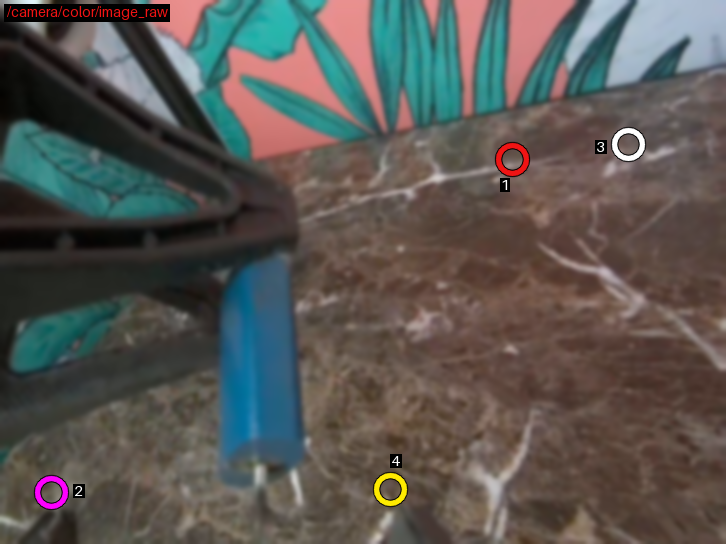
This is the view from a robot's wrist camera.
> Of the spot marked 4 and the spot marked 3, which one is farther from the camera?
spot marked 3
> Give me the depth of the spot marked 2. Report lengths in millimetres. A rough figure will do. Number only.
438
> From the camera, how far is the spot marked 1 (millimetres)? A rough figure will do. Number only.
486
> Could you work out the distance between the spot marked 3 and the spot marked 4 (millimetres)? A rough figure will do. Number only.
292
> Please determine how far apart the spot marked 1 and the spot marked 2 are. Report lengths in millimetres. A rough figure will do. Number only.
487
